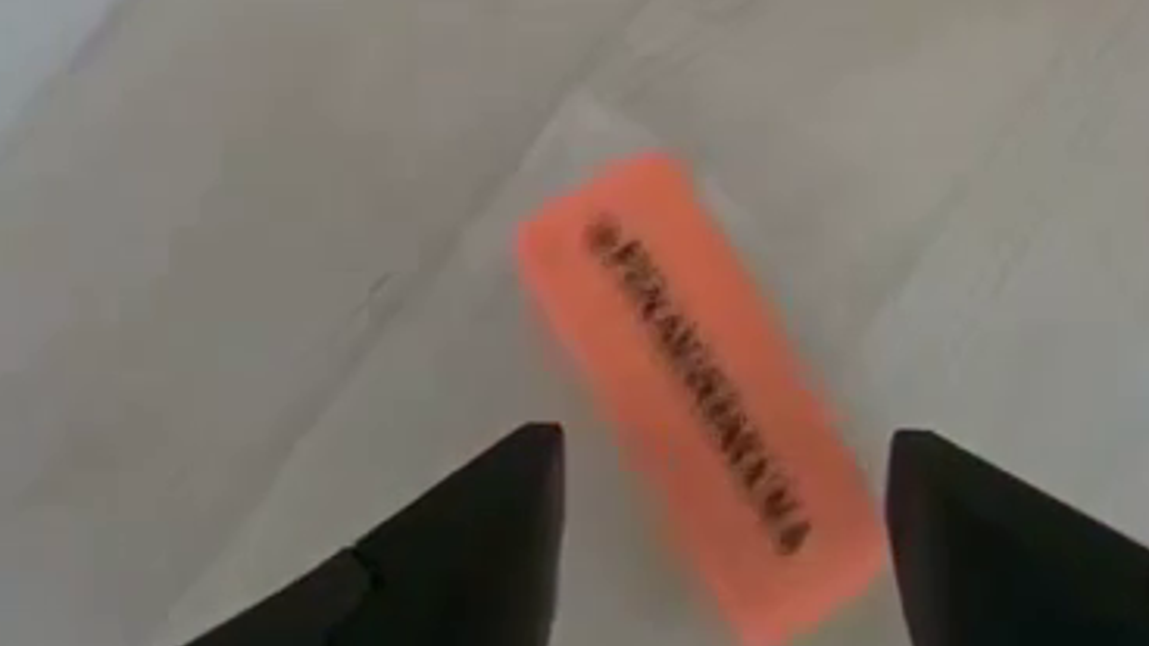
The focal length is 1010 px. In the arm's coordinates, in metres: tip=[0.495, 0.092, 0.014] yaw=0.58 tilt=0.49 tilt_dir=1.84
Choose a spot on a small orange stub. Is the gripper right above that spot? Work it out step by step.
Small orange stub: at (694, 397)
Where the gripper would land: (710, 468)
Gap right in the image ≈ -0.001 m
Gap up in the image ≈ 0.007 m
Image right, in the arm's axes = (cos(yaw), sin(yaw)) = (cos(0.58), sin(0.58)) = (0.836, 0.548)
Image up, in the arm's axes = (-sin(yaw), cos(yaw)) = (-0.548, 0.836)
Move = gap right × image right + gap up × image up = -0.001 × (0.836, 0.548) + 0.007 × (-0.548, 0.836) = (-0.005, 0.005) m
New position = tip + move = (0.495, 0.092) + (-0.005, 0.005) = (0.490, 0.097) m
Length of the move = √((-0.005)² + 0.005²) = 0.007 m
Lined up (within 0.02 m)? 0.007 < 0.02, so yes
